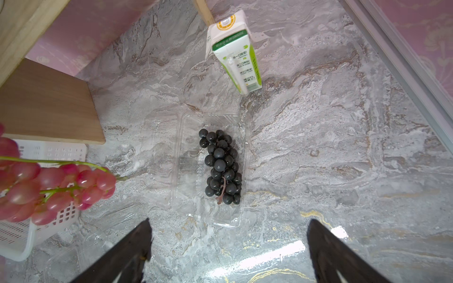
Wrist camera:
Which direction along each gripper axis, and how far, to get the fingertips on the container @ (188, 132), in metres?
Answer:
0.085 left, 0.055 down, 0.254 forward
